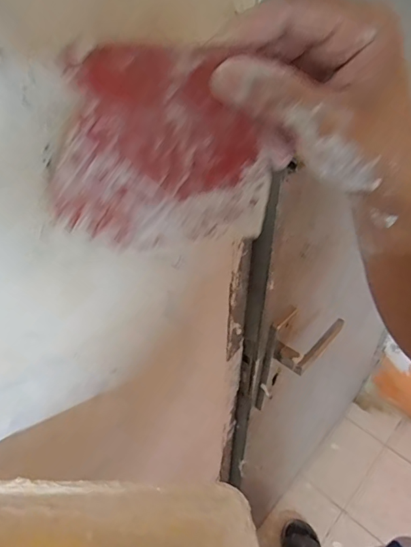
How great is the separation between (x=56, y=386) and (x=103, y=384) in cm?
5.3

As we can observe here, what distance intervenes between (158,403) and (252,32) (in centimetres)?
39.4

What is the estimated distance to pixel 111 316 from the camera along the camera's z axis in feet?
1.160

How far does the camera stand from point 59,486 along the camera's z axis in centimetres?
30.4

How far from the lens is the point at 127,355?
399 mm

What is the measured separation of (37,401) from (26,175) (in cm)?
18.4

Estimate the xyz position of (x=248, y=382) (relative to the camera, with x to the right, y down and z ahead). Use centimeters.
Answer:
(6.6, 16.6, 68.0)

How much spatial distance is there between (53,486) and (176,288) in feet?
0.597

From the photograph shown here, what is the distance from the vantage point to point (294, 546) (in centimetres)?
141.6

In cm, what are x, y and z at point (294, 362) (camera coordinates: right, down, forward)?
(12.7, 12.7, 63.4)

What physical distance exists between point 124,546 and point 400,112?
33.8cm

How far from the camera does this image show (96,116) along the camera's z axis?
0.205m

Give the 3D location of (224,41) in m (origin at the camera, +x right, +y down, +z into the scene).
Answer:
(0.009, -0.108, 0.208)

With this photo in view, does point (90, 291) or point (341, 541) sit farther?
point (341, 541)

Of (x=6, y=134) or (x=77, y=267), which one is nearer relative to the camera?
(x=6, y=134)

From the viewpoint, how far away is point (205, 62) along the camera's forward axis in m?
0.209

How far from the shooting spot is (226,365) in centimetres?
60.8

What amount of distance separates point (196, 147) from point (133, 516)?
0.259m

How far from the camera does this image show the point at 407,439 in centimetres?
169.4

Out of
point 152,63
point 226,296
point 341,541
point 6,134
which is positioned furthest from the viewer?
point 341,541

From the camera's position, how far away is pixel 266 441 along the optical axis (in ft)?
5.121

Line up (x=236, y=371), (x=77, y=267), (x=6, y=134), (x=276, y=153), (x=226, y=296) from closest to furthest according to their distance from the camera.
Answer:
(x=6, y=134) < (x=276, y=153) < (x=77, y=267) < (x=226, y=296) < (x=236, y=371)
